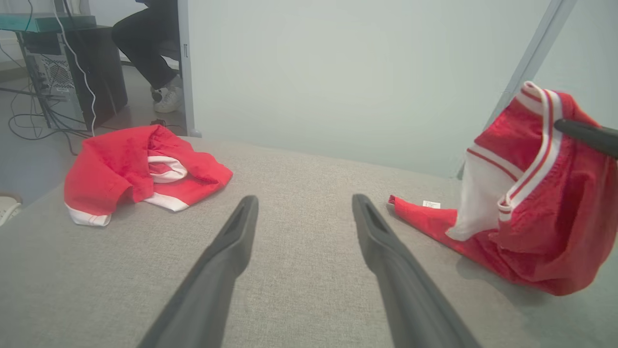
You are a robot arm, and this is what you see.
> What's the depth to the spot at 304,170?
0.443 meters
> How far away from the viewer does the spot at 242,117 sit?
0.796 meters
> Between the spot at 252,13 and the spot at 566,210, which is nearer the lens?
the spot at 566,210
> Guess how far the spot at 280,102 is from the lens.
0.765 meters
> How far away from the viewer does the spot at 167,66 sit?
1.567 meters
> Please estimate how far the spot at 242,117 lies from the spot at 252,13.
0.300 meters
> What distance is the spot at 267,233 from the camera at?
0.288 meters
